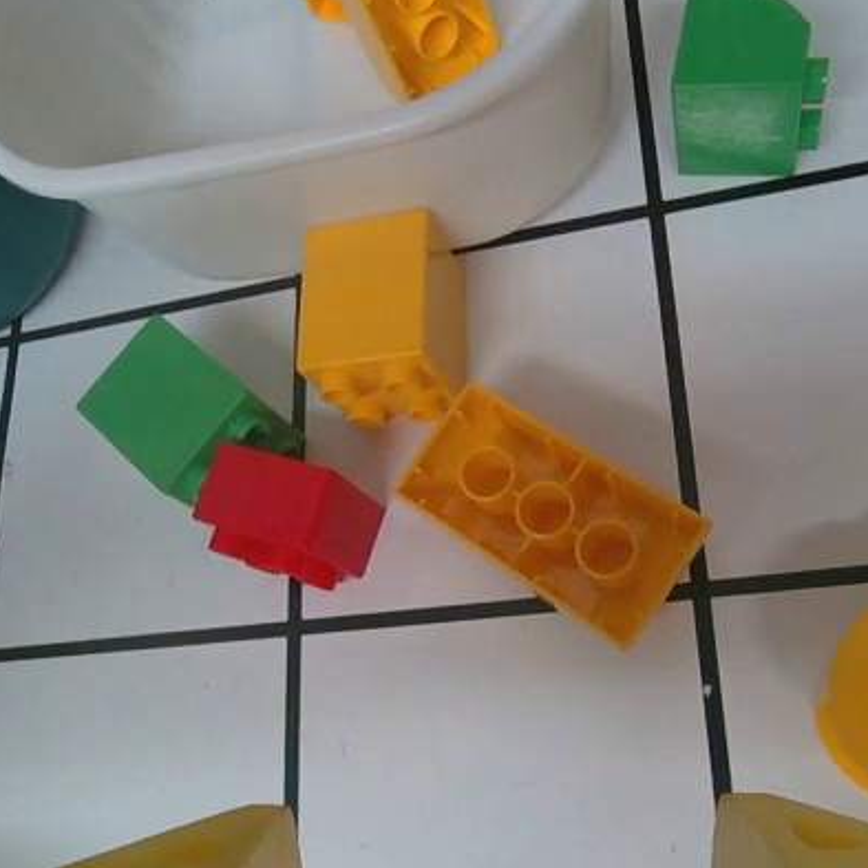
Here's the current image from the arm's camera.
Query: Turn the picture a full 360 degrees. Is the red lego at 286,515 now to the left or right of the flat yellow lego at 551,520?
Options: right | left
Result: left
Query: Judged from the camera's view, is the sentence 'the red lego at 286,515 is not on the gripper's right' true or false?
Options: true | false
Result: true
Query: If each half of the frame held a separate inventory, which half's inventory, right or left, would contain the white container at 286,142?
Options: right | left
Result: left
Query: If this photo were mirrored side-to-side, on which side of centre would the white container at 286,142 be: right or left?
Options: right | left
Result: right
